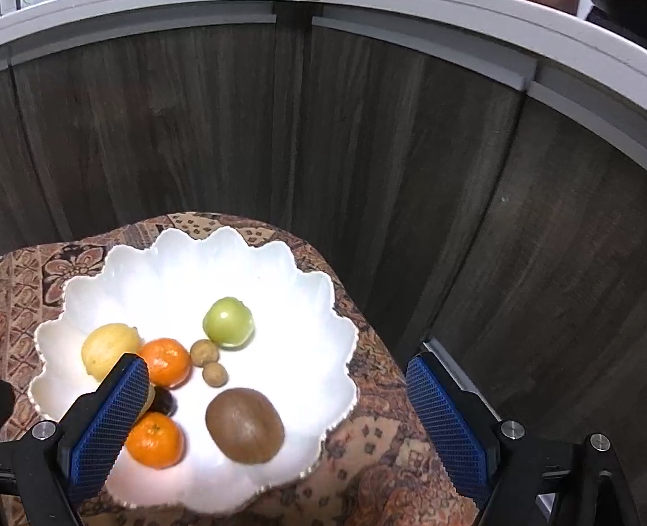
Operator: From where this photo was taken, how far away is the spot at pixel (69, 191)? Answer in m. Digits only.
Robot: 0.437
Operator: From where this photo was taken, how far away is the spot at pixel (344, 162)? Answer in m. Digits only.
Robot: 0.494
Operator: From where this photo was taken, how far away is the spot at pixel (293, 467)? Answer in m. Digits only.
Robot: 0.210
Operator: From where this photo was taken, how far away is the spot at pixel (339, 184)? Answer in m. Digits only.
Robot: 0.522
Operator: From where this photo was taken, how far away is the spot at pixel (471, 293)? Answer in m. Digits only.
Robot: 0.363
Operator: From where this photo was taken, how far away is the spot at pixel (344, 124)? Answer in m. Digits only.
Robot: 0.466
